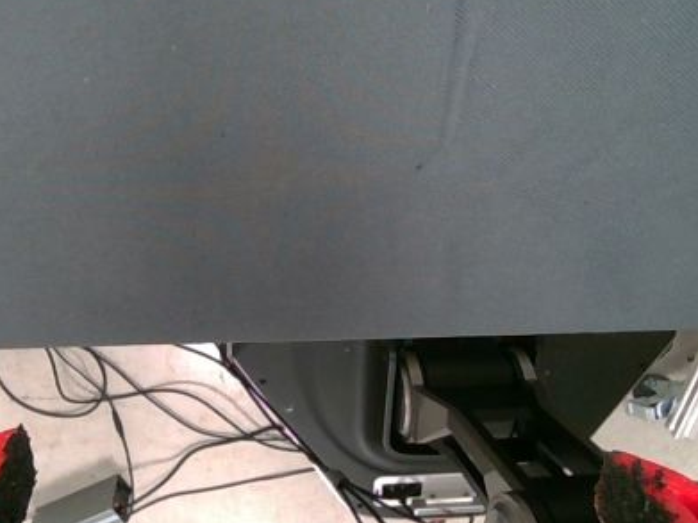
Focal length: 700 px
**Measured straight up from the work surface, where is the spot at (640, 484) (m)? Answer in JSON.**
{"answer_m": 0.156}

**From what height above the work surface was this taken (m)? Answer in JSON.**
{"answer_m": 0.223}

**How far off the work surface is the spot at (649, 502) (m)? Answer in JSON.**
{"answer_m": 0.159}

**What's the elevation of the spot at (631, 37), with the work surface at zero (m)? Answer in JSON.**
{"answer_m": 0.000}

